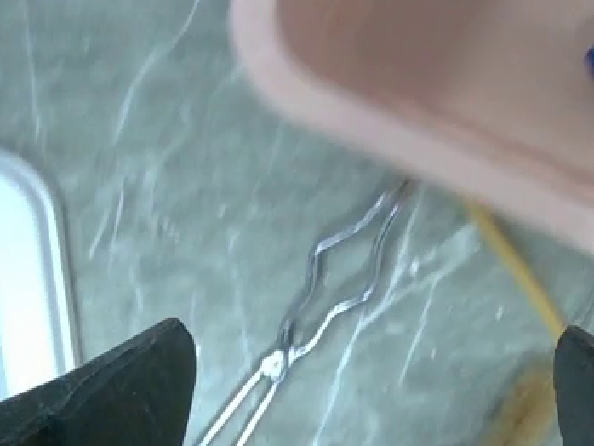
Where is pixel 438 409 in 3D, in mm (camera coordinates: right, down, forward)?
(72, 95, 365)

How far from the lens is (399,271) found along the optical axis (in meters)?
0.355

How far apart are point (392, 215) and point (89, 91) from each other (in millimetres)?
150

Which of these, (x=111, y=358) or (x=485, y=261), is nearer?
(x=111, y=358)

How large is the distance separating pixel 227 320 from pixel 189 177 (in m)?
0.071

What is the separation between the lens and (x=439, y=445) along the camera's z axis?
0.368m

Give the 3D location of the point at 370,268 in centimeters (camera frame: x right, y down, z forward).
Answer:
(3.6, 2.2, 35.6)

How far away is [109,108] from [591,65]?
0.725 ft

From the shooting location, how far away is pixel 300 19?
8.45 inches

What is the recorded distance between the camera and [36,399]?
105 millimetres

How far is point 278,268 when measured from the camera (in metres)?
0.359

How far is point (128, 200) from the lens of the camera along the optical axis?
1.175ft

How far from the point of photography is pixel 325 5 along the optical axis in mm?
306

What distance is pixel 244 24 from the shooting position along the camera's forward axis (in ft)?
0.658

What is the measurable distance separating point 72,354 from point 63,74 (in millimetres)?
130

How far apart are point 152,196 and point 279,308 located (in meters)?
0.080

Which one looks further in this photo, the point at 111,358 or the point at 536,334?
the point at 536,334

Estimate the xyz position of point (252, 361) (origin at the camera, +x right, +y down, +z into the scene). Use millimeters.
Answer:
(-20, 68, 367)

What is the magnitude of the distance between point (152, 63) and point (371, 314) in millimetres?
155

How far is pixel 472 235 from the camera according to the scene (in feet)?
1.150

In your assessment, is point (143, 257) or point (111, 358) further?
point (143, 257)
